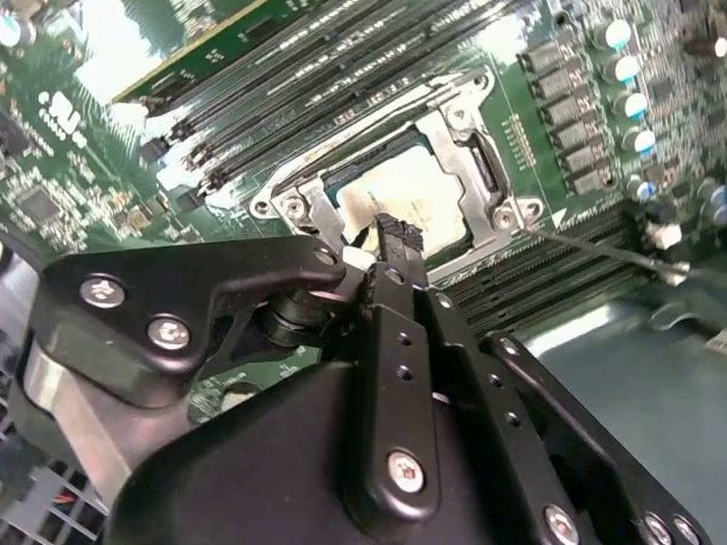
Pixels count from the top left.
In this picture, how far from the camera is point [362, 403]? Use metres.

Approximately 0.073 metres.

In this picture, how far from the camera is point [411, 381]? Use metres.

Approximately 0.081 metres.

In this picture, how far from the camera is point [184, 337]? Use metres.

Approximately 0.068 metres.

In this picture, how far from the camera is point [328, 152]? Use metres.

Approximately 0.173 metres.

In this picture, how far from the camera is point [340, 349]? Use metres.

Approximately 0.107 metres.

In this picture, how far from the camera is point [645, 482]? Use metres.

Approximately 0.090 metres.

